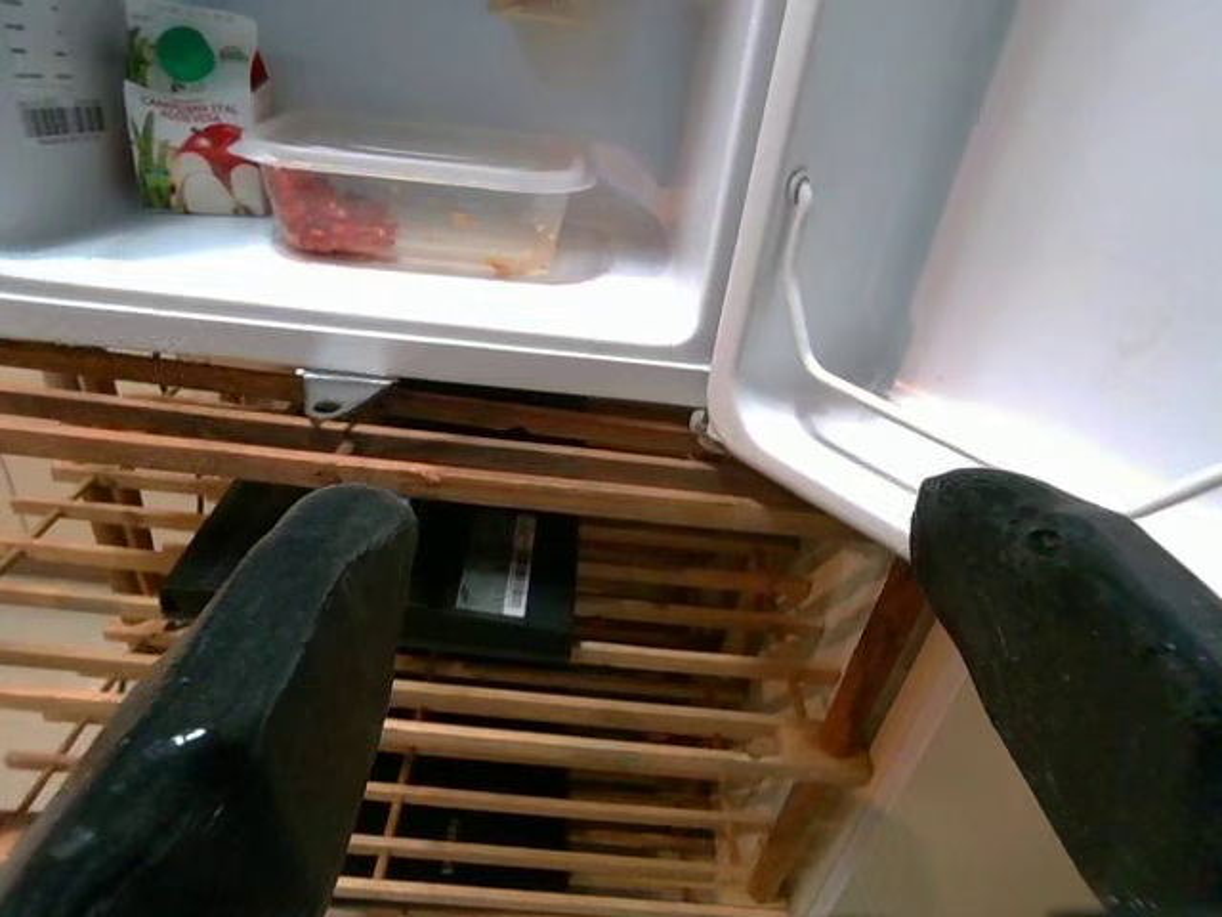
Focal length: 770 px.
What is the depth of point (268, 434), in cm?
35.9
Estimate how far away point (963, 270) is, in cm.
24.5
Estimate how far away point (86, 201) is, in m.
0.423
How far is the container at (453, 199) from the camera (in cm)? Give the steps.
True span ≈ 15.5 cm
Opposite edges: (267, 179), (565, 212)
Span in pixels = √((565 − 267)² + (212 − 179)²) = 300 px
Depth = focal length × true span ÷ span in pixels = 770 × 15.5 ÷ 300 = 39.8 cm
